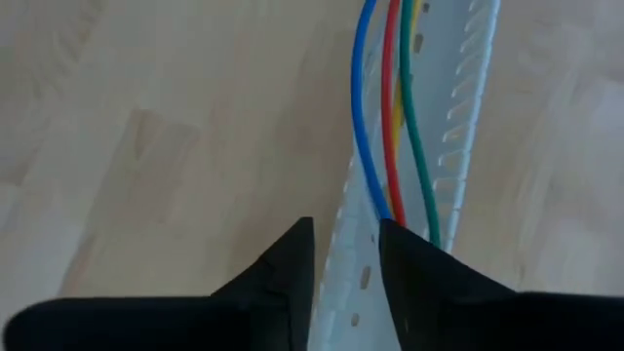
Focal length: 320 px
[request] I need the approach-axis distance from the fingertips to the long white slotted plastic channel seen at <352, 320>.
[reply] About 0.050 metres.
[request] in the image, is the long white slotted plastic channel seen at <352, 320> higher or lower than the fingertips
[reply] Lower.
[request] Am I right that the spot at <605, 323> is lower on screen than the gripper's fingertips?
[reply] Yes.
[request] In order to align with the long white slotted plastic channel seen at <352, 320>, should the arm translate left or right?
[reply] Right.
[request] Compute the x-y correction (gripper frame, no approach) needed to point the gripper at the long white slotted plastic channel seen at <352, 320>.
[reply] Right 0.013 metres and down 0.090 metres.
